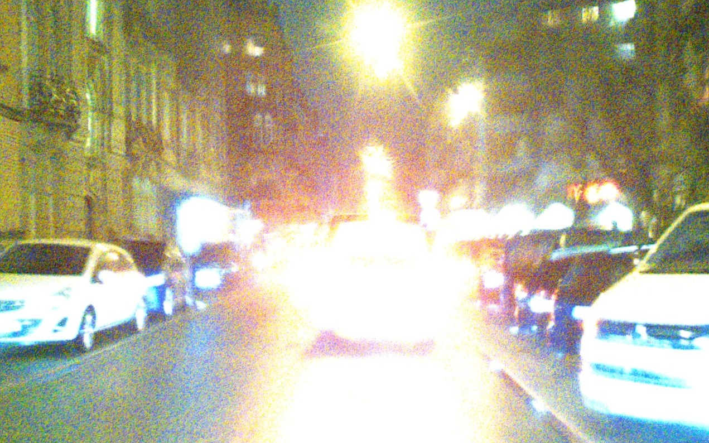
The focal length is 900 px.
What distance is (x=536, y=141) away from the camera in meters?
63.2

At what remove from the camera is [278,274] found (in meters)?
40.3

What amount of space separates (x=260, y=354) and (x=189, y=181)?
28.3 m

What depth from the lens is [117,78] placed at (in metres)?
28.2

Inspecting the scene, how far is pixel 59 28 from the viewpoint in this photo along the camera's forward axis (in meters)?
23.8

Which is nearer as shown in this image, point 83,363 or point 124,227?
point 83,363

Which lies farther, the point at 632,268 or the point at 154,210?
the point at 154,210

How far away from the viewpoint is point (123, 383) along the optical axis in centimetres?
985

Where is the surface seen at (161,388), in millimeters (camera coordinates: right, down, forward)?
(-2034, 1673, 9557)

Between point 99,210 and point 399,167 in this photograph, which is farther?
point 399,167

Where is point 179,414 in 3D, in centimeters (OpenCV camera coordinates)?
(-155, 164, 804)

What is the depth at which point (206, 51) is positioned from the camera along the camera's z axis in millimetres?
44170

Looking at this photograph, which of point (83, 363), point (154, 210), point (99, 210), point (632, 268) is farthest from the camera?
point (154, 210)

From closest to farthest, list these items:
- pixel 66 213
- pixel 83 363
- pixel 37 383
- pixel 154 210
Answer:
pixel 37 383, pixel 83 363, pixel 66 213, pixel 154 210

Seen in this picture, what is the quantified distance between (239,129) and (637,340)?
216 feet

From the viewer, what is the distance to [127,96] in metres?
30.5

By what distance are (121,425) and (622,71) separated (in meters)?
27.5

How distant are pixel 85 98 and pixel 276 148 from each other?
47.8 m

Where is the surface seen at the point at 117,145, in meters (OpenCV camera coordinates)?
(-7.21, -2.19, 27.87)

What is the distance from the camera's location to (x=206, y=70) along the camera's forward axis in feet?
145

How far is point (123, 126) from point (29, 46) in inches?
289

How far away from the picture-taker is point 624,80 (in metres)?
26.2

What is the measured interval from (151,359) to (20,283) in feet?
6.63
